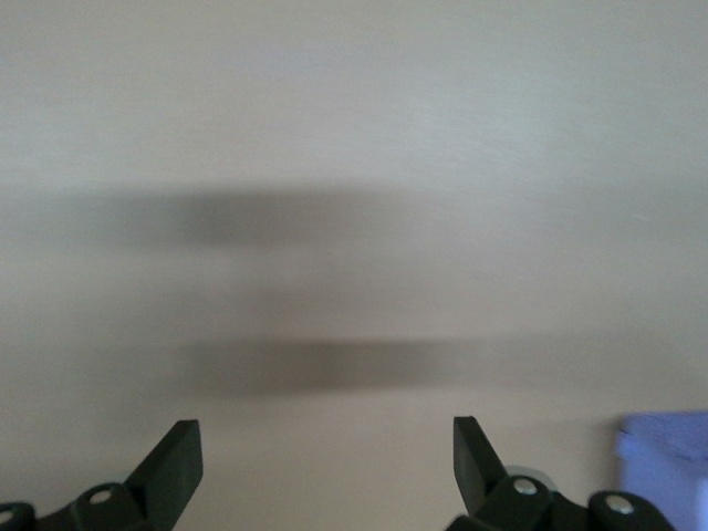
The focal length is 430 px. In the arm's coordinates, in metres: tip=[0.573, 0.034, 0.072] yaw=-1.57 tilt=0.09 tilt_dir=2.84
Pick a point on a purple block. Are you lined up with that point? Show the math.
Purple block: at (662, 447)
Where the gripper would land: (339, 346)
Gap right in the picture ≈ 0.166 m
Gap up in the picture ≈ -0.045 m
Picture right, in the arm's axes = (cos(yaw), sin(yaw)) = (cos(-1.57), sin(-1.57)) = (0.001, -1.000)
Picture up, in the arm's axes = (-sin(yaw), cos(yaw)) = (1.000, 0.001)
Move = gap right × picture right + gap up × picture up = 0.166 × (0.001, -1.000) + (-0.045) × (1.000, 0.001) = (-0.045, -0.166) m
Target = tip + move = (0.573, 0.034) + (-0.045, -0.166) = (0.528, -0.132) m
Length of the move = √((-0.045)² + (-0.166)²) = 0.172 m
Lined up (within 0.02 m)? 0.172 ≥ 0.02, so no
